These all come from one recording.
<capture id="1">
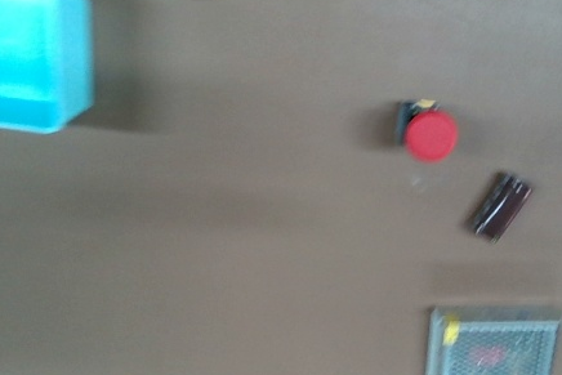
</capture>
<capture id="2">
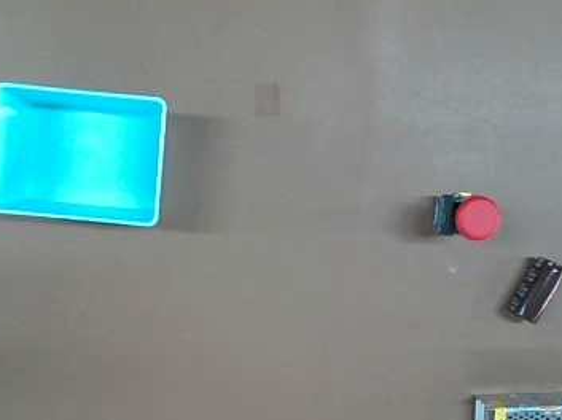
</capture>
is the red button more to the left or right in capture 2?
right
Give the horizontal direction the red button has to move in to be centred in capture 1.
left
